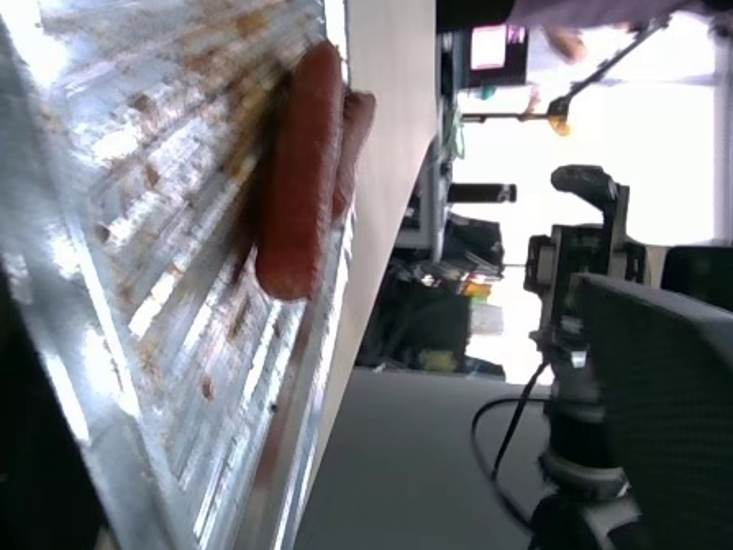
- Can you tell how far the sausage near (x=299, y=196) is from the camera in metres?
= 0.138
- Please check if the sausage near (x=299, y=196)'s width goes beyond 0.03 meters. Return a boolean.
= False
